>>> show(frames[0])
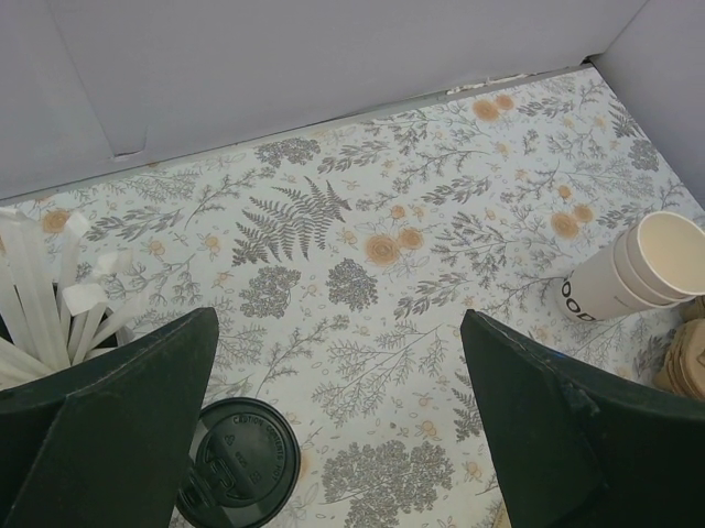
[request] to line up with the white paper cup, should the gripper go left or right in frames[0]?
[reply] right
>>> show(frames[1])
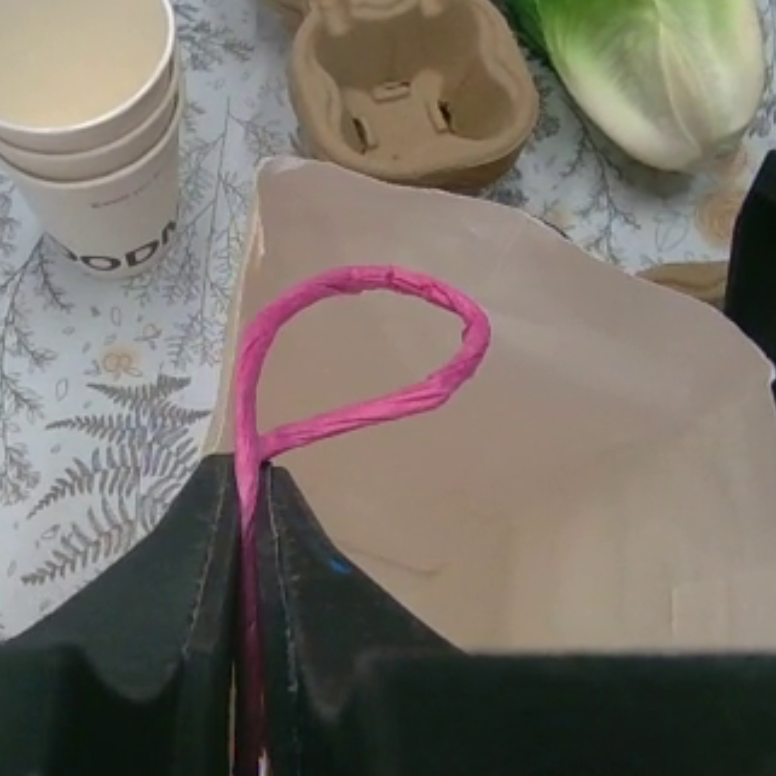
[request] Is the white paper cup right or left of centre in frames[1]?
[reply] left
